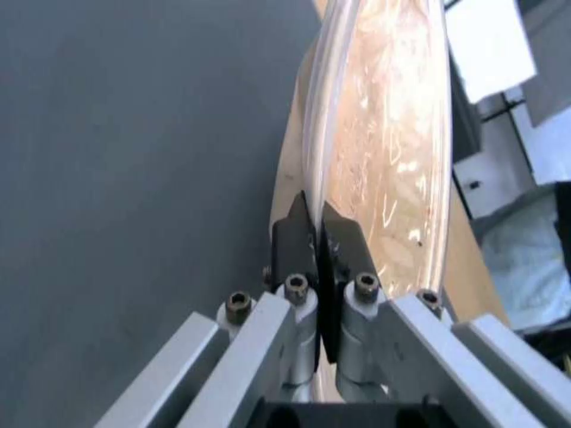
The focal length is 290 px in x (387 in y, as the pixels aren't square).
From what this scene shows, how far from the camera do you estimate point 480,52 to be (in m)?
0.43

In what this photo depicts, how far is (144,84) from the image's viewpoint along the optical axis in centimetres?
17.5

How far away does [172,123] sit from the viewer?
0.18 metres

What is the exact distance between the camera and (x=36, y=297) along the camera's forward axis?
0.12 meters

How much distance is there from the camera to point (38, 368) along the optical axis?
0.12m

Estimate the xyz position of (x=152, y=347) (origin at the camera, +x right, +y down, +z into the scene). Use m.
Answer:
(-0.069, 0.051, 0.147)

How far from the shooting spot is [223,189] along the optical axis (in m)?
0.20

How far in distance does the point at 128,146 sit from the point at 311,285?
12.4 centimetres

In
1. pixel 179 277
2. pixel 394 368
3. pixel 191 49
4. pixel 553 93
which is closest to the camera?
pixel 394 368

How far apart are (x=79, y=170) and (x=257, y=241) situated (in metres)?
0.11

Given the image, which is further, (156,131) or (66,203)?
(156,131)

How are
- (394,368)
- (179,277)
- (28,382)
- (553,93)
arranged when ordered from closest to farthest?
(394,368)
(28,382)
(179,277)
(553,93)

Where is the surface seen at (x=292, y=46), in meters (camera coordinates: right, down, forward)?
(0.007, -0.130, 0.293)

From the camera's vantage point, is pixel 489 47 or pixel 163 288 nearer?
pixel 163 288

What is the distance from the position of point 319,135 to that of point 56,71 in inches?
5.33

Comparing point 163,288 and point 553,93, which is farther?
point 553,93

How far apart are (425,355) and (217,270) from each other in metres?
0.14

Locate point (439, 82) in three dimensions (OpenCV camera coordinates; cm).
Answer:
(10.5, -6.9, 19.7)

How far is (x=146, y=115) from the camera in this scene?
0.562 feet

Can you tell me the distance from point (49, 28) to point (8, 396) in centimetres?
13.1

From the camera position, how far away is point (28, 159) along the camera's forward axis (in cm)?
13.0

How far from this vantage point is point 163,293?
157 millimetres

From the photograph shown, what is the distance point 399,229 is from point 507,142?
2780 mm
